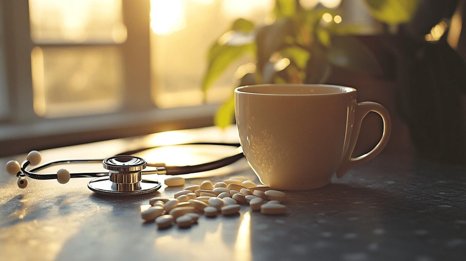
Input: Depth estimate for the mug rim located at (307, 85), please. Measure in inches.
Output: 21.6 inches
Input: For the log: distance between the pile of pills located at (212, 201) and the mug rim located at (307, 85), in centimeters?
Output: 13.7 centimeters
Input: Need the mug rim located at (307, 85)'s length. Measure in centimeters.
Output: 8.9 centimeters
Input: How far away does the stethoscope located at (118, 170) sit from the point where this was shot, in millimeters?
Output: 491 millimeters
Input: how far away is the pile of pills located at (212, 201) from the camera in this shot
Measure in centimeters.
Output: 46.7 centimeters
